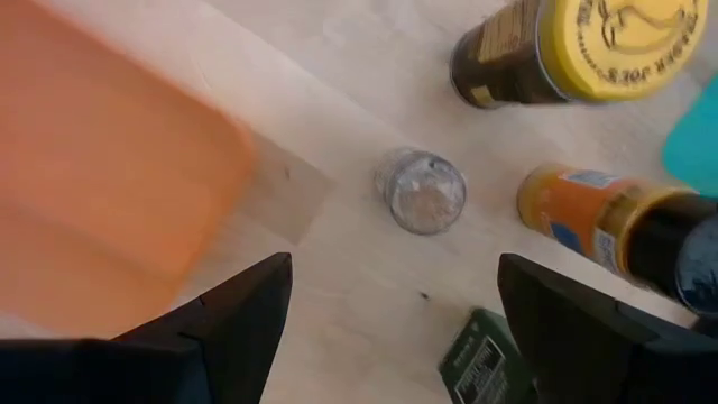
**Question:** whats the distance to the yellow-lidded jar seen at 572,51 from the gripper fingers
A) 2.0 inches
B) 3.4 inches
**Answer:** B)

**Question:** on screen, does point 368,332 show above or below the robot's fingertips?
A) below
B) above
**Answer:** A)

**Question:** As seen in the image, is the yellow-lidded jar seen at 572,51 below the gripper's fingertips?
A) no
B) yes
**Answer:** A)

